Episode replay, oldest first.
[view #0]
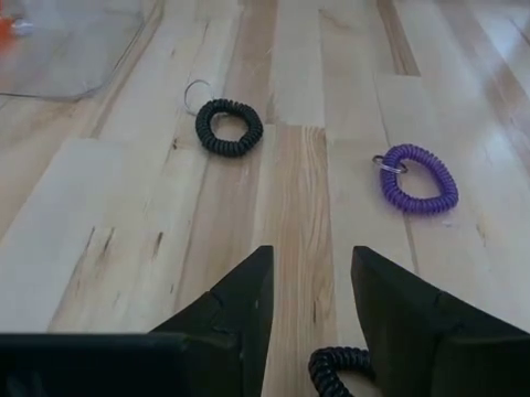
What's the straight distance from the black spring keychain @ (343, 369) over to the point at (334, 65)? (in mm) 251
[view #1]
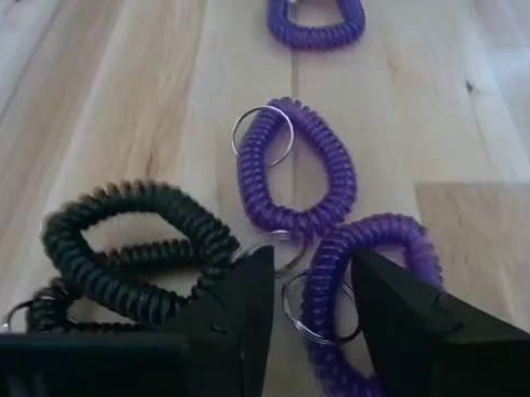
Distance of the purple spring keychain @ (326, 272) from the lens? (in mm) 104
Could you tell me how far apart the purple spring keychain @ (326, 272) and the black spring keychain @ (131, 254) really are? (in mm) 58
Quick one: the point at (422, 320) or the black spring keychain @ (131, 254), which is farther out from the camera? black spring keychain @ (131, 254)
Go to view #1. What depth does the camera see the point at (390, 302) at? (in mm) 76
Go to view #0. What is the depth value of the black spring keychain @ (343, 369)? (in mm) 150
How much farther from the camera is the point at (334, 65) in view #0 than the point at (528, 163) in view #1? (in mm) 183
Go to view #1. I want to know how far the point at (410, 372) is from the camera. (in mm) 68
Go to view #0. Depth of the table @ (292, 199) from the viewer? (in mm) 215
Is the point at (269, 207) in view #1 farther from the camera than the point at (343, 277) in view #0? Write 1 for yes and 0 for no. 0
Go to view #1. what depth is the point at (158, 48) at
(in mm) 171
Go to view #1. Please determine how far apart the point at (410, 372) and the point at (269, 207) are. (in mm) 63
